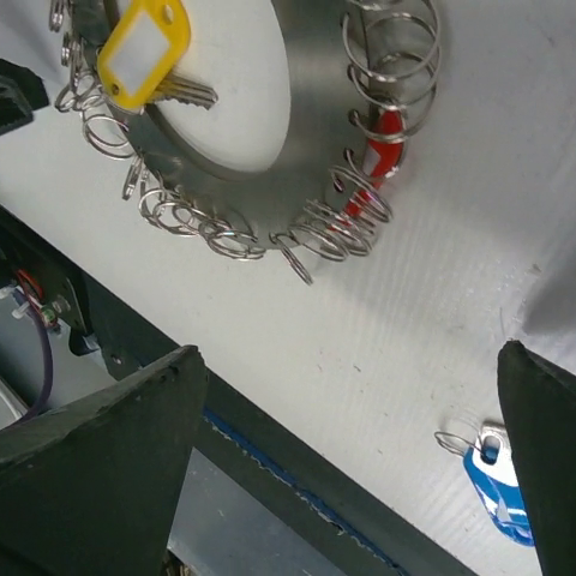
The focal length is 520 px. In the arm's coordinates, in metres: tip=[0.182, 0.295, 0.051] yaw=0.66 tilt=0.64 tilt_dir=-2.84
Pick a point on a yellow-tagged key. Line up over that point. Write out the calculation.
Yellow-tagged key: at (143, 51)
Going straight down, the gripper lands at: (414, 290)
Offset right in the picture ≈ -0.110 m
Offset up in the picture ≈ 0.061 m
Picture right, in the arm's axes = (cos(yaw), sin(yaw)) = (cos(0.66), sin(0.66)) = (0.790, 0.613)
Picture up, in the arm's axes = (-sin(yaw), cos(yaw)) = (-0.613, 0.790)
Move = offset right × picture right + offset up × picture up = -0.110 × (0.790, 0.613) + 0.061 × (-0.613, 0.790) = (-0.124, -0.019) m
New position = tip + move = (0.182, 0.295) + (-0.124, -0.019) = (0.058, 0.276) m
Length of the move = √((-0.124)² + (-0.019)²) = 0.125 m
Lined up to begin with (within 0.02 m)? 0.125 ≥ 0.02, so no
